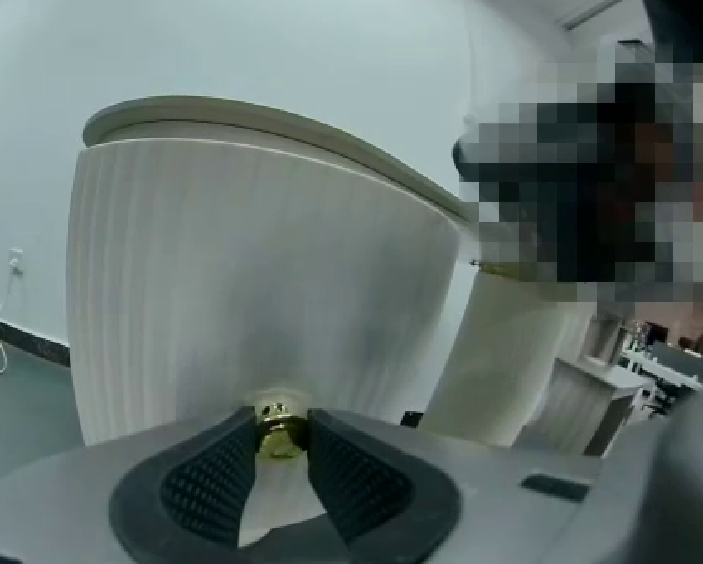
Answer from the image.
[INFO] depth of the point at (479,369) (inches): 25
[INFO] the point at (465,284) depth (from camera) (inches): 37
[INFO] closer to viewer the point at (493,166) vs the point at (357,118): point at (493,166)
